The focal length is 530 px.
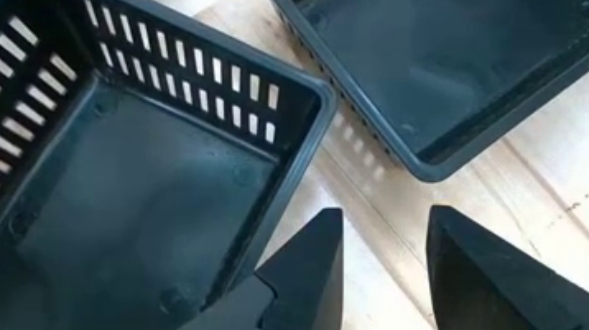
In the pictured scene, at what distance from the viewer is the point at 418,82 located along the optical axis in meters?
0.230

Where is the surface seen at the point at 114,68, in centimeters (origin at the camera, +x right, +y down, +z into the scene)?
(-7.3, -4.0, 22.1)

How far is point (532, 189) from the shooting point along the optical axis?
8.58 inches

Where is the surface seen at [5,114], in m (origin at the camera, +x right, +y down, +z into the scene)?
(-0.103, -0.019, 0.199)

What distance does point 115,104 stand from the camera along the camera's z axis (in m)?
0.226

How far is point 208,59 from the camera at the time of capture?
0.611ft

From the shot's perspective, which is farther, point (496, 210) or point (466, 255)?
point (496, 210)

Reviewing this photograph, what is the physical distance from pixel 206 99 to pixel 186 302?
0.252 feet

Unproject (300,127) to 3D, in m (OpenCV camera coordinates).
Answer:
(0.002, -0.014, 0.192)

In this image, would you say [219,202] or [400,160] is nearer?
[400,160]

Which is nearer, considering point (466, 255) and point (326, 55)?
point (466, 255)

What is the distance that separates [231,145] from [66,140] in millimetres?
66

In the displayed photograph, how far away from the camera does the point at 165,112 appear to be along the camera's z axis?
0.225 m

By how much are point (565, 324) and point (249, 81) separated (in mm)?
143

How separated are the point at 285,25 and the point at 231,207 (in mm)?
85

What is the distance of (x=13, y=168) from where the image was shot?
0.698ft

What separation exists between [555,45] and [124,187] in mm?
198

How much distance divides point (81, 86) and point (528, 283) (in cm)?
20.1

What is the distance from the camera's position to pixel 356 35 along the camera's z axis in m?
0.237

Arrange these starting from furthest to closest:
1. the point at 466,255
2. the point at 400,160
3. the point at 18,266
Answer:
1. the point at 18,266
2. the point at 400,160
3. the point at 466,255

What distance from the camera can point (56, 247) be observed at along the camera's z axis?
0.211 metres

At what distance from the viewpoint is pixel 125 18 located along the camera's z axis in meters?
0.187

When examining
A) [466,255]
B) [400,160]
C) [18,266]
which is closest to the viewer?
[466,255]
